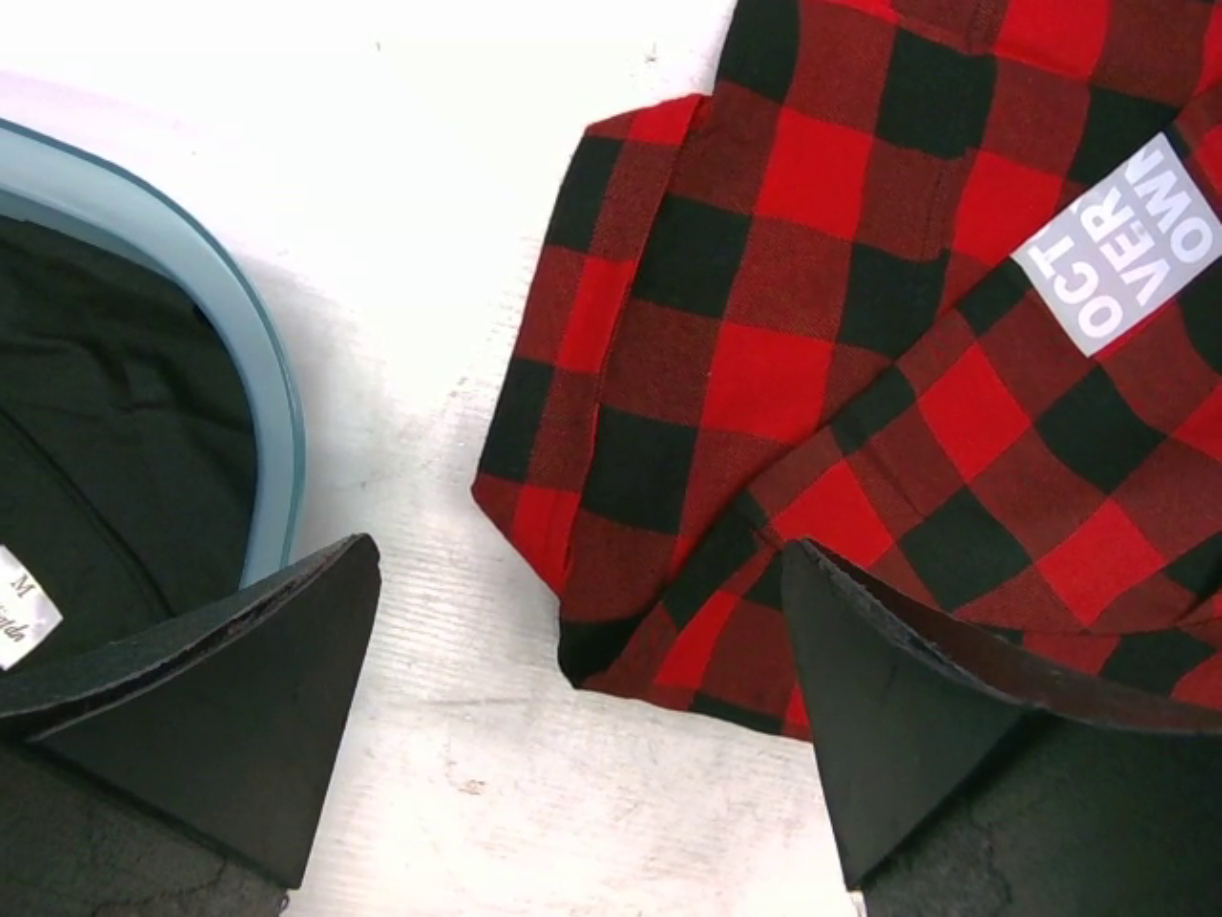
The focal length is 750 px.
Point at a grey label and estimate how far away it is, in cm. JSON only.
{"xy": [1131, 243], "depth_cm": 28.0}
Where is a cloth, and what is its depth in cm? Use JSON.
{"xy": [783, 339], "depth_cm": 26.4}
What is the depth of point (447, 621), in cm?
27.6
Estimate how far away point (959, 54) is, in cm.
27.0
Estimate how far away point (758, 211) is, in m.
0.262
